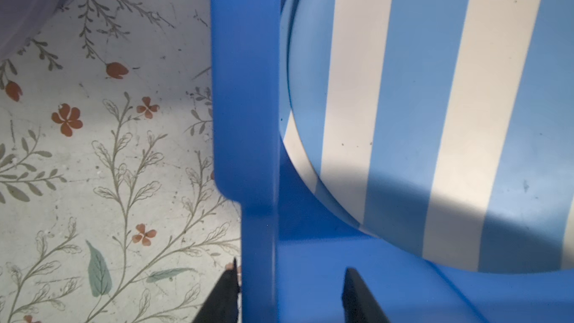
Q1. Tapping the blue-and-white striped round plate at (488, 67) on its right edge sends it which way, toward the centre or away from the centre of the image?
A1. toward the centre

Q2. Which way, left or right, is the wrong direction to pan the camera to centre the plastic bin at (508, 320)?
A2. left

